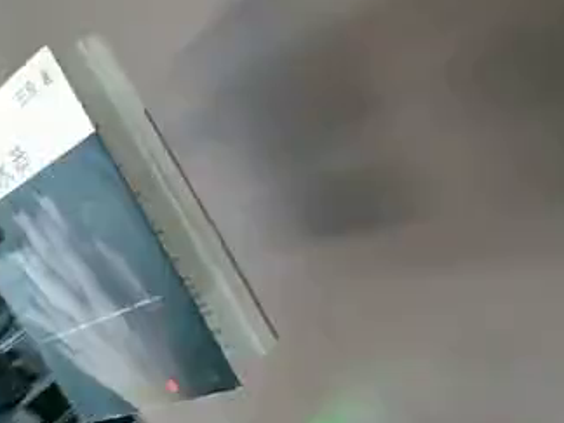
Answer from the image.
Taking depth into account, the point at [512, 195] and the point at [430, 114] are 87 millimetres apart.
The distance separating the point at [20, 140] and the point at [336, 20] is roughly 284 millimetres.
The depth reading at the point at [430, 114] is 528 millimetres.
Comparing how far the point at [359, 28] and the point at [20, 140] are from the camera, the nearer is the point at [20, 140].
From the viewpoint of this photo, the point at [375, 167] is 601 millimetres away.
